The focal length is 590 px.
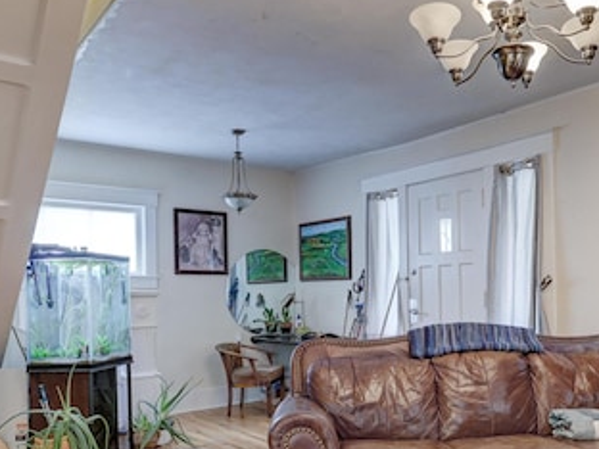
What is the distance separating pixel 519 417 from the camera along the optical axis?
118 inches

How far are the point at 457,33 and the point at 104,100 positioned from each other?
8.11ft

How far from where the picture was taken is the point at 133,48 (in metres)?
3.48

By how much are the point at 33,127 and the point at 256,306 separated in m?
3.91

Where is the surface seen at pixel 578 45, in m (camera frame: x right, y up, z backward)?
(1.02, 0.65, -2.12)

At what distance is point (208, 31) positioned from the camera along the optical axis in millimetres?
3219

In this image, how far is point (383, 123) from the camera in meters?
4.78

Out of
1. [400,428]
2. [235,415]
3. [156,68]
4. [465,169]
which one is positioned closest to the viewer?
[400,428]

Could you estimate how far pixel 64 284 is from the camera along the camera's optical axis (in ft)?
14.1

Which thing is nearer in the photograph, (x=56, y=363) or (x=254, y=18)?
(x=254, y=18)

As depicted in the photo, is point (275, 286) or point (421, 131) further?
point (275, 286)

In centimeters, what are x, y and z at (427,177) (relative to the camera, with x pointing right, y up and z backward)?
(112, 40, -509)

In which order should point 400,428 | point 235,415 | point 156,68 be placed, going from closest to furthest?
point 400,428 → point 156,68 → point 235,415

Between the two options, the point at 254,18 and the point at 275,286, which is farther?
the point at 275,286

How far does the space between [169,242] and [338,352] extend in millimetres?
3074

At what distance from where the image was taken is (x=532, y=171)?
4.19 meters

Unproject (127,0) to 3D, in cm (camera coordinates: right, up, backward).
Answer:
(-74, 98, -293)

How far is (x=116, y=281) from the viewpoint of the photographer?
454 centimetres

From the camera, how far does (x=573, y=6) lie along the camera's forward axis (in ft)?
6.30

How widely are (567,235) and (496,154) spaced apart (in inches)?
34.6

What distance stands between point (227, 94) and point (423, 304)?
2.36 m

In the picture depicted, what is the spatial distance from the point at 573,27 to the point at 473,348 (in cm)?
181

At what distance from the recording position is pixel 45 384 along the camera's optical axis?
4.05 meters
